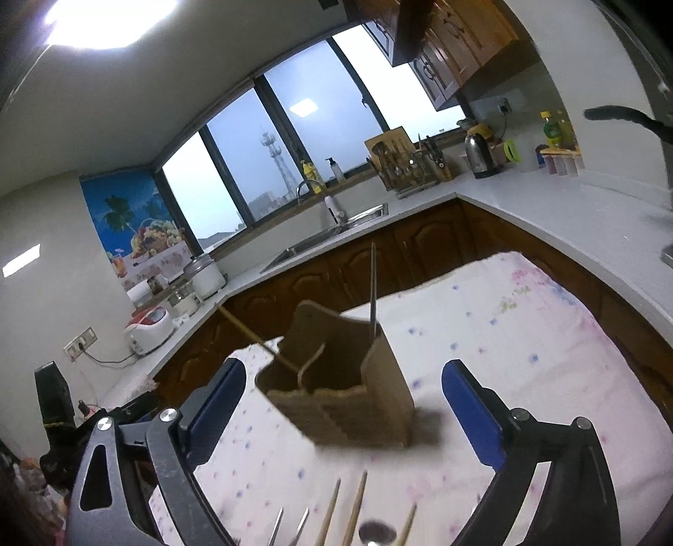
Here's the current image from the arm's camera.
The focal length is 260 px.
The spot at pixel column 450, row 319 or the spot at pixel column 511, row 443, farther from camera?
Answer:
the spot at pixel column 450, row 319
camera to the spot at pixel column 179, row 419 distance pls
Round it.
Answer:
7 centimetres
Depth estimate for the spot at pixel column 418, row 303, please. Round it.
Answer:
50 centimetres
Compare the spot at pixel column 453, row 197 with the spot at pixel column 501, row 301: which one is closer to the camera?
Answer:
the spot at pixel column 501, row 301
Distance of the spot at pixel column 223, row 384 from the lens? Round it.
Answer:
9 centimetres
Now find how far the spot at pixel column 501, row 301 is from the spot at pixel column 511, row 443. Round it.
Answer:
39 centimetres
